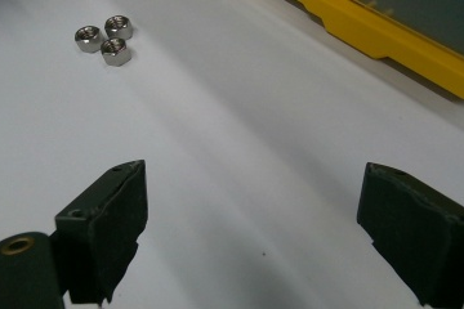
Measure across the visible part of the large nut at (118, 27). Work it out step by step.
Real size ≈ 2.5 cm
Edges: (105, 27), (132, 27)
Apparent size = 132 − 105 = 27 px
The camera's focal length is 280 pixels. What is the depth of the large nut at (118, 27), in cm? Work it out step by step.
Depth = focal length × real size ÷ apparent size = 280 × 2.5 ÷ 27 = 25.9 cm
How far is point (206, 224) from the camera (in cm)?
16.1
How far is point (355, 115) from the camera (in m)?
0.193
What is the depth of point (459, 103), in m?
0.192
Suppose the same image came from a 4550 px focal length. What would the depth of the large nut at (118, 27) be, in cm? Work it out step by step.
Depth = focal length × real size ÷ apparent size = 4550 × 2.5 ÷ 27 = 421.3 cm
